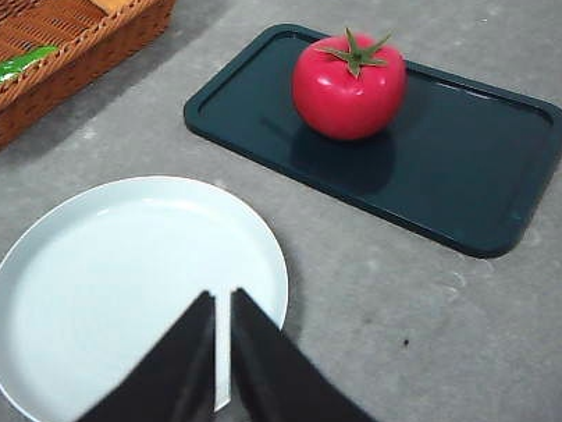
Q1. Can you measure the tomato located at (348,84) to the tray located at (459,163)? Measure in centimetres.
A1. 10.2

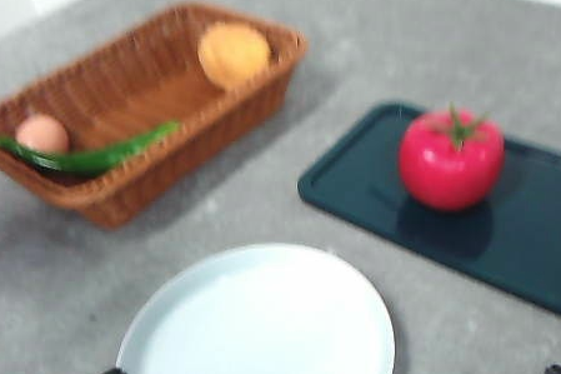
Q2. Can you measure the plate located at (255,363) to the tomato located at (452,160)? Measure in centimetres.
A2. 20.6

